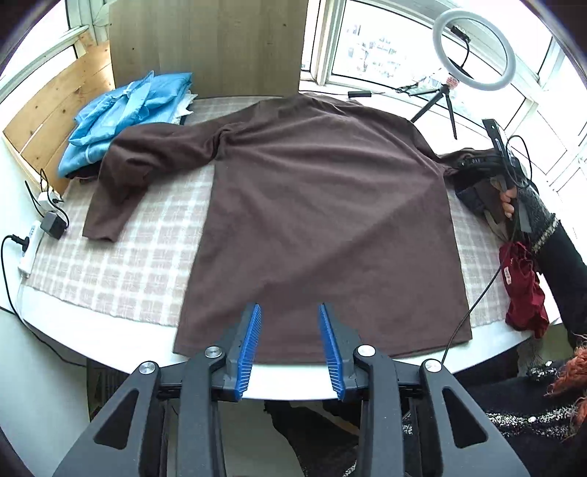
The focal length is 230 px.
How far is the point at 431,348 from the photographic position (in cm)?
25.8

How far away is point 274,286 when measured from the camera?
267 millimetres

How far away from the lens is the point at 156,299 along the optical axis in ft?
0.87

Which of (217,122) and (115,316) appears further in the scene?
(217,122)

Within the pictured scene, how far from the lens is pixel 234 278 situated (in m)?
0.27

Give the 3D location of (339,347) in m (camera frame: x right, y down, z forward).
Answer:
(0.019, 0.038, 0.081)

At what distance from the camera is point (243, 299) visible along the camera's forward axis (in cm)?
25.6

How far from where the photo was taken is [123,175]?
0.28 m

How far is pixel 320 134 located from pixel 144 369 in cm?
43.1

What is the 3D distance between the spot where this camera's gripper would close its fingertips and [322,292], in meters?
0.15

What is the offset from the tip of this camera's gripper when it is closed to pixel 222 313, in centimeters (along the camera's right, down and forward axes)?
(-8.0, 4.0, 11.8)

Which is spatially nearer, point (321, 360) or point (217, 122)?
point (321, 360)

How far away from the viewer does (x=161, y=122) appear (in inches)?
12.12

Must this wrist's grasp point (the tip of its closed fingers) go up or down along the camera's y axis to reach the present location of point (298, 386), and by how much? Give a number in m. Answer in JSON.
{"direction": "down", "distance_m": 0.130}

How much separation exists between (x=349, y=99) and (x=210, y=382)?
0.65 meters

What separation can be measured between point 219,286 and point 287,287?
0.271 ft

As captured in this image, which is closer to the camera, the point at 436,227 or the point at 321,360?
the point at 321,360

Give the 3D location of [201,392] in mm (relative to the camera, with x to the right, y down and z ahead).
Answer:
(-28, 44, 56)

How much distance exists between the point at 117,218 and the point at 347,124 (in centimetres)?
46.7

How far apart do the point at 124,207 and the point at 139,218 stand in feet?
0.12

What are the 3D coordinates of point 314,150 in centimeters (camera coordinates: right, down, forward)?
(4.0, -17.0, 35.9)

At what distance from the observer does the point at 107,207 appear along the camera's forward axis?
0.28m

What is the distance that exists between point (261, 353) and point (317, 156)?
312 mm

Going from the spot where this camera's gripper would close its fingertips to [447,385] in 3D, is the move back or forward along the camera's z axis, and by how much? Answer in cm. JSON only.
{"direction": "back", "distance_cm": 7.8}

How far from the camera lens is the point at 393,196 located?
0.35 metres
